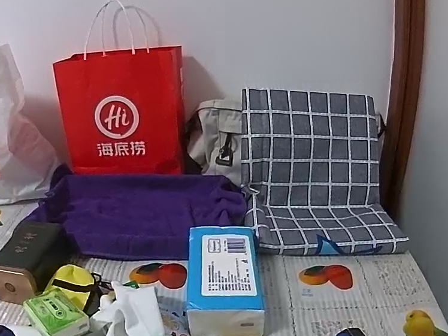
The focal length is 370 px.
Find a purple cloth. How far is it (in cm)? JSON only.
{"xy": [112, 217], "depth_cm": 65.9}
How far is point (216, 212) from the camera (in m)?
0.613
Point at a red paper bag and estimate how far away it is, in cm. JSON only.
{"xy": [123, 100], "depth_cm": 65.0}
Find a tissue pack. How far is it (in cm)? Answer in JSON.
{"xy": [226, 297], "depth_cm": 40.9}
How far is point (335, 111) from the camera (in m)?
0.609
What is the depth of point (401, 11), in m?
0.575
